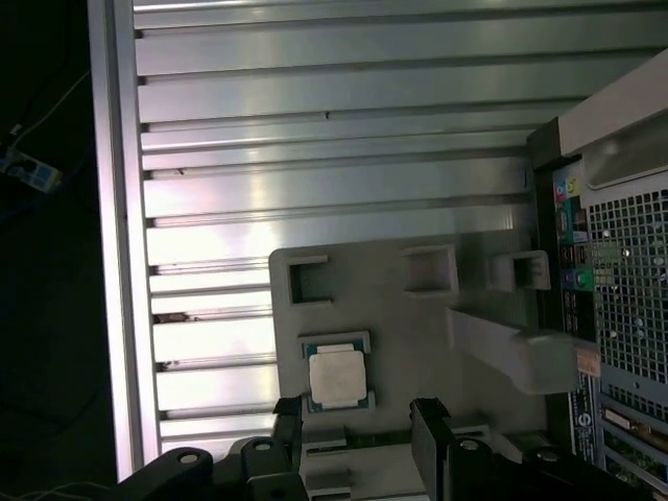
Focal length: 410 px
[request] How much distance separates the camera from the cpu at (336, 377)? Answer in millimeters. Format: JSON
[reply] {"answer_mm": 319}
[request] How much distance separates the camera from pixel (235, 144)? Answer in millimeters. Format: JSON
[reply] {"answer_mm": 343}
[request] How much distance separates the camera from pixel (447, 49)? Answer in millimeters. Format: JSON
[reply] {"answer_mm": 348}
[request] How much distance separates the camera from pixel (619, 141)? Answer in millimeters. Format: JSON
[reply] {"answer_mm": 267}
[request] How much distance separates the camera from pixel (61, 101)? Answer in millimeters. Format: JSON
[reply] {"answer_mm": 1141}
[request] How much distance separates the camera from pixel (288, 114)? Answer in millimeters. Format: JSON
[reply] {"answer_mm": 344}
